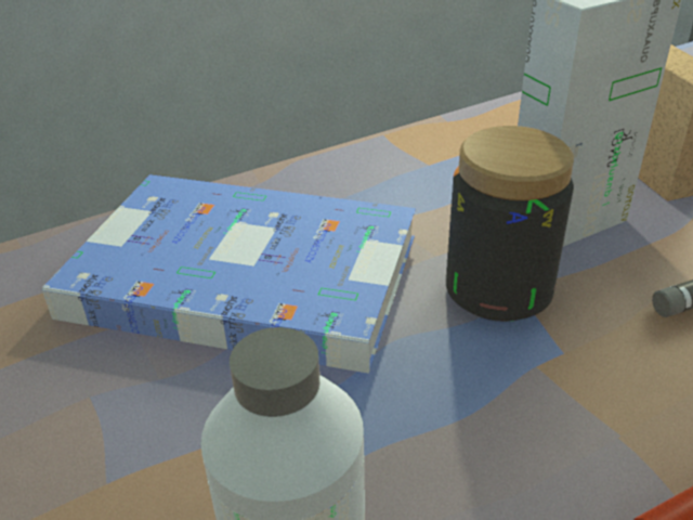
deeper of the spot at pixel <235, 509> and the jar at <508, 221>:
the jar at <508, 221>
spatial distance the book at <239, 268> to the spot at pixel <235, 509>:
217 millimeters
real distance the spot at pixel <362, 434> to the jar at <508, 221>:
174 millimeters
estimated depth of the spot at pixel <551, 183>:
387 millimeters
